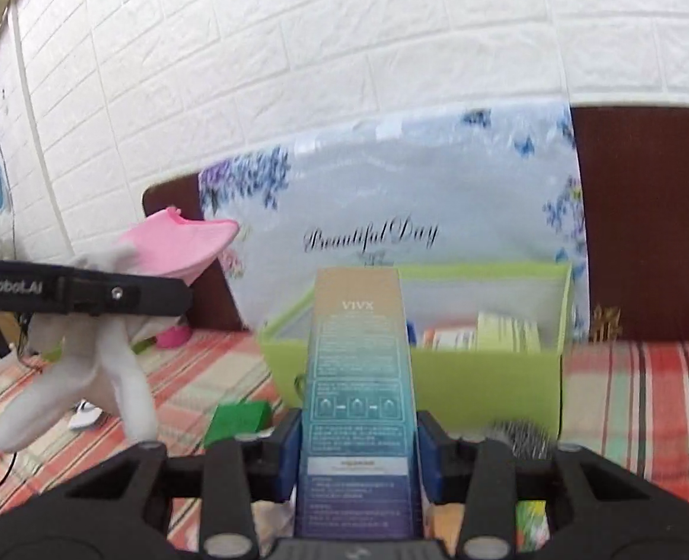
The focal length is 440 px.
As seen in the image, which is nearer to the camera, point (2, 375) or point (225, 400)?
point (225, 400)

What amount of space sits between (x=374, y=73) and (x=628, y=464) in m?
0.448

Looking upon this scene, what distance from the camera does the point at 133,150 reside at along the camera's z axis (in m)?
0.674

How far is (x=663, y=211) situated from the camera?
13.24 inches

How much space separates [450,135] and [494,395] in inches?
9.98

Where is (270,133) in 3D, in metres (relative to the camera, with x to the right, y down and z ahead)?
(-0.094, -0.187, 0.538)

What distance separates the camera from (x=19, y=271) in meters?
0.123

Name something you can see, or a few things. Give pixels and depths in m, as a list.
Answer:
- plaid tablecloth [682,403]: 0.286 m
- tall teal-and-tan cardboard carton [359,379]: 0.140 m
- green box [474,385]: 0.317 m

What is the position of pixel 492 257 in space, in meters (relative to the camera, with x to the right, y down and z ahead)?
(0.153, -0.025, 0.441)

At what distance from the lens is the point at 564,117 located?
0.354 metres

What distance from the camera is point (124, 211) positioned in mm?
750

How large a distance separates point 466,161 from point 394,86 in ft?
0.380

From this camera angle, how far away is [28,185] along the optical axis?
0.924m

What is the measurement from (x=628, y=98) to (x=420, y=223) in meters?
0.260

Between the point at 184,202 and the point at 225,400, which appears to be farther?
the point at 184,202

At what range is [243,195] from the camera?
0.564m

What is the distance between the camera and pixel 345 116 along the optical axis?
0.484 meters

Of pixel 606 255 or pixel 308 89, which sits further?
pixel 308 89
